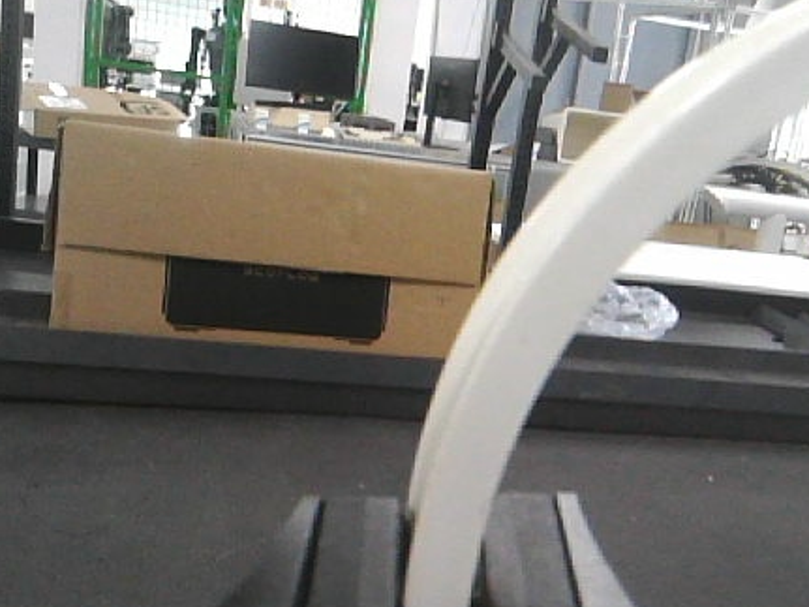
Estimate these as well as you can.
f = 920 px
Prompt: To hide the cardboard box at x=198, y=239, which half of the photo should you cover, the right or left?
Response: Left.

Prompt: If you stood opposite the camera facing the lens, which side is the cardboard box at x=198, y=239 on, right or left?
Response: Right.

